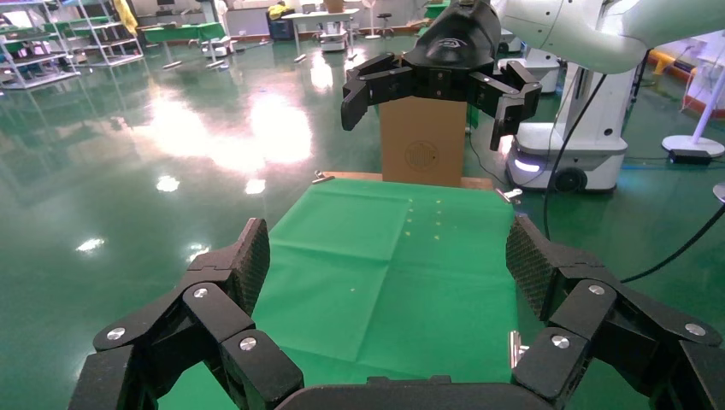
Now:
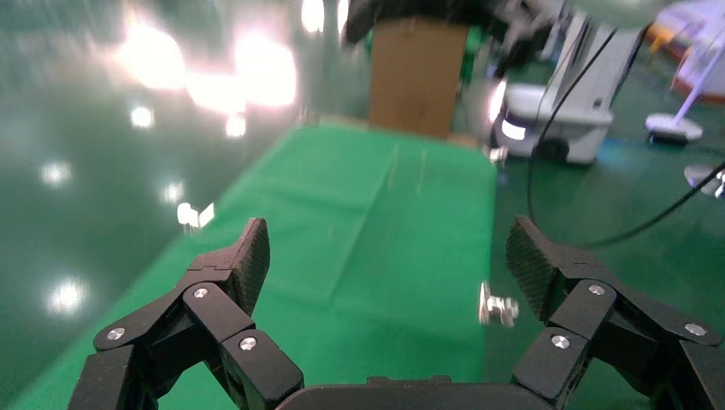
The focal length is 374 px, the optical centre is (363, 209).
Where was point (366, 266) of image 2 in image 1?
[390, 318]
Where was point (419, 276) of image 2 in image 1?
[445, 325]
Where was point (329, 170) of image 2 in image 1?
[347, 223]
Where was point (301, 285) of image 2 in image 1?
[327, 343]
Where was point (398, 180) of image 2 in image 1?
[416, 228]
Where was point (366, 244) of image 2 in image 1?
[389, 296]
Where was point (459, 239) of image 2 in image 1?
[483, 283]
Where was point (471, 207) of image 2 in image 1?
[492, 250]
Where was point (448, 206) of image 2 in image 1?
[468, 250]
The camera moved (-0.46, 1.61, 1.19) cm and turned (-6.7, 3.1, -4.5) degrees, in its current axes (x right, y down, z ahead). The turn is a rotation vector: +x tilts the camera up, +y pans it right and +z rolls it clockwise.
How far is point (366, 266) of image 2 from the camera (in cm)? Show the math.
In image 1: (390, 318)
Lens distortion: small
Corrected for the turn = (390, 318) rotated by (6.7, -3.1, 4.5) degrees = (363, 273)
Shift in y = 273 - 266 = 7 px, too small to triangulate
Estimated depth ≈ 69.3 cm
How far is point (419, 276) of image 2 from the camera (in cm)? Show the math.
In image 1: (445, 325)
Lens distortion: small
Corrected for the turn = (445, 325) rotated by (6.7, -3.1, 4.5) degrees = (415, 283)
Shift in y = 283 - 276 = 7 px, too small to triangulate
Estimated depth ≈ 68.8 cm
